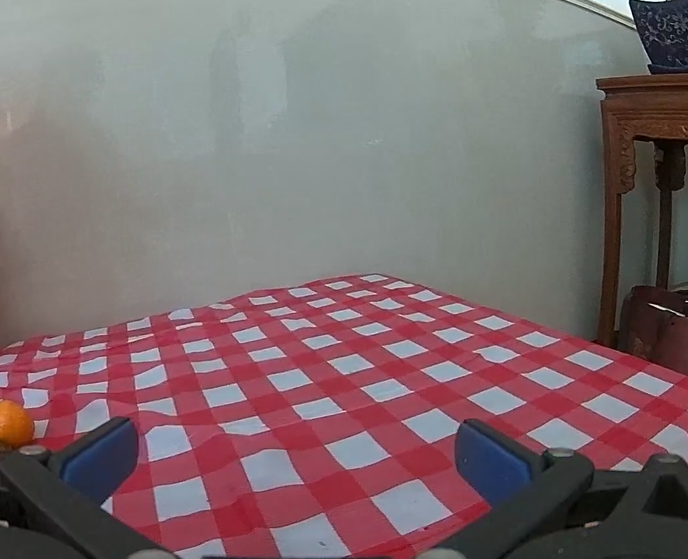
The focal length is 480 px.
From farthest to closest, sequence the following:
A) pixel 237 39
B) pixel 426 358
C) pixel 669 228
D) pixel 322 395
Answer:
1. pixel 669 228
2. pixel 237 39
3. pixel 426 358
4. pixel 322 395

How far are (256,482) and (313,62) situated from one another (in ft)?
1.947

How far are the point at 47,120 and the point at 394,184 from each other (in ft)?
1.668

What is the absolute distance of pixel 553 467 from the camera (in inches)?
3.24

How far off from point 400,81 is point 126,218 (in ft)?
1.510

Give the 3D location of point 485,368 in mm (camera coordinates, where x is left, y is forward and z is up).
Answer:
(-115, 381, -70)

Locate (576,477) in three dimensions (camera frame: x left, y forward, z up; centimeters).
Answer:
(-4.4, 7.8, -3.5)

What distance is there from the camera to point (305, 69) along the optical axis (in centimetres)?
66.0

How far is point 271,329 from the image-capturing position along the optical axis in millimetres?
521

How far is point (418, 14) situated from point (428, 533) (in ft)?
2.522

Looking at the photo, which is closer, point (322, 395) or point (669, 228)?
point (322, 395)

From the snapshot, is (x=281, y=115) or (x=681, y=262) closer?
(x=281, y=115)

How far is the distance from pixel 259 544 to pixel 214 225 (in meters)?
0.494

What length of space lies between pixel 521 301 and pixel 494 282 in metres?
0.088

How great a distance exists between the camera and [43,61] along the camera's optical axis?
49.9 cm

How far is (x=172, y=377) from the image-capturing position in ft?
1.341

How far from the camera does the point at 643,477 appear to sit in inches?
2.93

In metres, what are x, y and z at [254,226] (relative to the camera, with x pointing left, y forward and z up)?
(0.122, 0.662, 0.074)

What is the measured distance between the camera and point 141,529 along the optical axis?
0.215 m

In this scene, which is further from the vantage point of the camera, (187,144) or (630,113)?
(630,113)

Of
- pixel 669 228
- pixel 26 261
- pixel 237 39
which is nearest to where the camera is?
pixel 26 261

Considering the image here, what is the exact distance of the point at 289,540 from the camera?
209 millimetres

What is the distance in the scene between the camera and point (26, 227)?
525 millimetres
